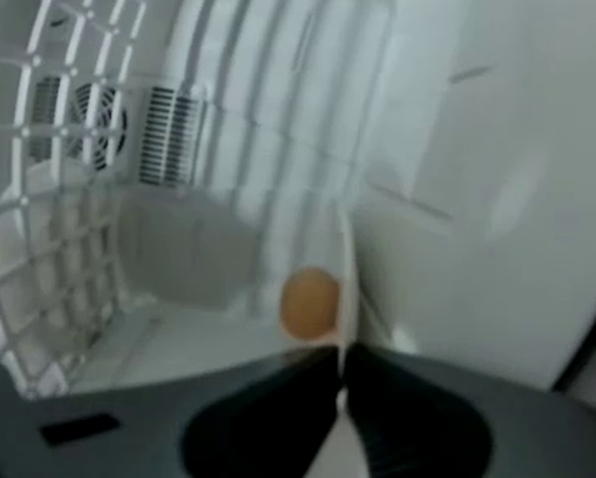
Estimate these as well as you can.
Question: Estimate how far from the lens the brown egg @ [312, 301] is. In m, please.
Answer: 0.15 m

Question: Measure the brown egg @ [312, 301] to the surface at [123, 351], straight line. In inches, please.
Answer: 7 in

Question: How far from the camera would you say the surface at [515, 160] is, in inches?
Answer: 2 in

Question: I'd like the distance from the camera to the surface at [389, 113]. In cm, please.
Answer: 16 cm

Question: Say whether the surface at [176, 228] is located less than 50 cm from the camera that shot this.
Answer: yes

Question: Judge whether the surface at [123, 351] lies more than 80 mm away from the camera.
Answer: yes

